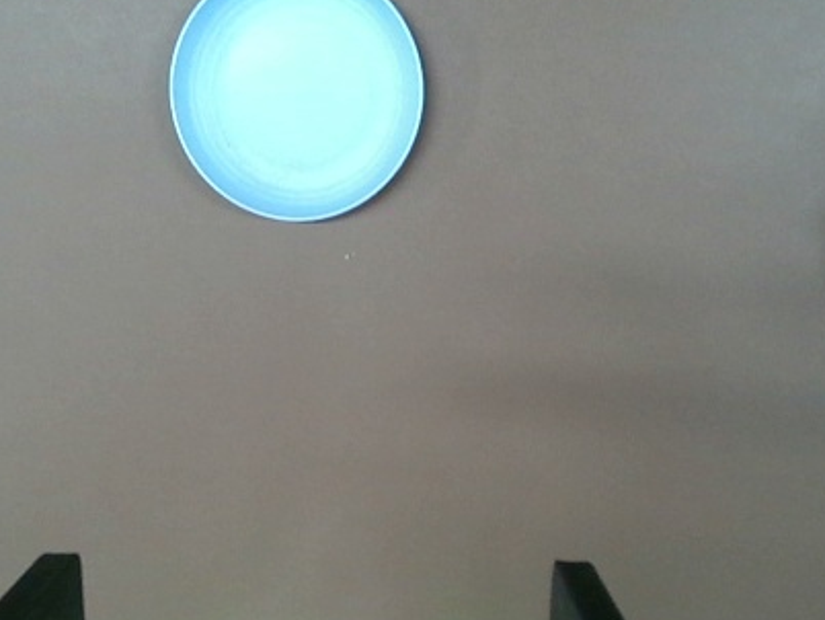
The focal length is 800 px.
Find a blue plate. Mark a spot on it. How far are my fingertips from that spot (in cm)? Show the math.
Where the fingertips would meet: at (317, 607), depth ~ 16.4 cm
Blue plate: at (294, 70), depth ~ 63.5 cm
Ahead = object depth - fingertip depth = 63.5 - 16.4 = 47.1 cm
Right of the fingertips ~ -4.8 cm
Down from the fingertips ~ -25.1 cm
Straight-line distance = sqrt(ahead**2 + right**2 + down**2) = sqrt(47.1**2 + (-4.8)**2 + (-25.1)**2) = 53.6 cm
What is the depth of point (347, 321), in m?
0.683
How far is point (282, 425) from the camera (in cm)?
70.8
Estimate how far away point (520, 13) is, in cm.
61.9
